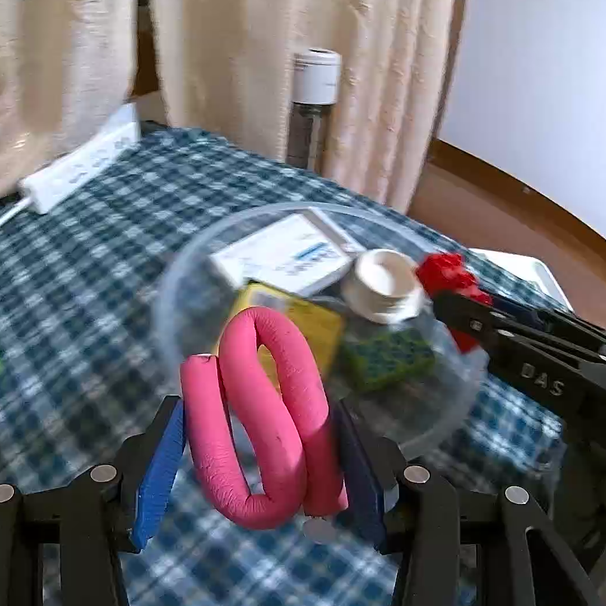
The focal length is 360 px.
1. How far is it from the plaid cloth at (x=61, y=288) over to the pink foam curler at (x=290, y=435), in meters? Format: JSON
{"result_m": 0.252}
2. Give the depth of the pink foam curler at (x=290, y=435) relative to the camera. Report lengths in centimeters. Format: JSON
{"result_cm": 10.1}
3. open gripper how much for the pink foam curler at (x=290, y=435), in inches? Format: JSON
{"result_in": 1.8}
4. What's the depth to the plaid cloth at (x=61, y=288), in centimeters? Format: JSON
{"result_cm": 27.2}
